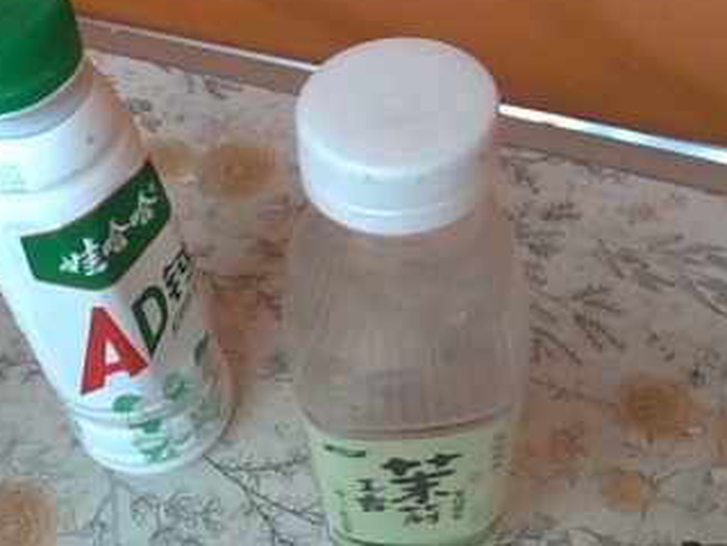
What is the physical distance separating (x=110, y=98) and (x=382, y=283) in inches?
3.64

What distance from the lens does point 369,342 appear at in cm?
20.4

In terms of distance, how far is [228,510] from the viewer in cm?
33.3

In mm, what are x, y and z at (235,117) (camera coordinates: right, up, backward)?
(-68, 82, -467)

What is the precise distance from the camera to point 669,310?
0.39 meters

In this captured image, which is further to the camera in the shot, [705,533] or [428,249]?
[705,533]

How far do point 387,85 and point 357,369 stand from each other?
0.226 ft

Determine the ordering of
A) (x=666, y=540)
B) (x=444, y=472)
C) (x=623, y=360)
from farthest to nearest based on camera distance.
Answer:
(x=623, y=360)
(x=666, y=540)
(x=444, y=472)

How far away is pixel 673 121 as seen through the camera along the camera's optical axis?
1.535 feet

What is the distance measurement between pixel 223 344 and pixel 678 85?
253 mm

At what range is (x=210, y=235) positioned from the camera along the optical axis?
41.8cm

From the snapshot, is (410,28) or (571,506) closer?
(571,506)

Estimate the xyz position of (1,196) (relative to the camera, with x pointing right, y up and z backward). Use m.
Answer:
(-0.093, 0.020, -0.218)

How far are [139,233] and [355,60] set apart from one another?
9.8 centimetres

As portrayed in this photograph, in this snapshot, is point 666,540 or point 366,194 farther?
point 666,540

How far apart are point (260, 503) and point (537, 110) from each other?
0.27 m

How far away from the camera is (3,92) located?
0.649 ft

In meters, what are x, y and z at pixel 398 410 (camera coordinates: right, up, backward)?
(0.008, -0.033, -0.216)

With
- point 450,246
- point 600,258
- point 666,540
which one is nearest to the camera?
point 450,246

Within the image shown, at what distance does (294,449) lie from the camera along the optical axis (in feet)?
1.15

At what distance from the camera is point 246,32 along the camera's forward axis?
0.52 metres

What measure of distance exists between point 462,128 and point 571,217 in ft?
0.86

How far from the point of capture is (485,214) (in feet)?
0.61
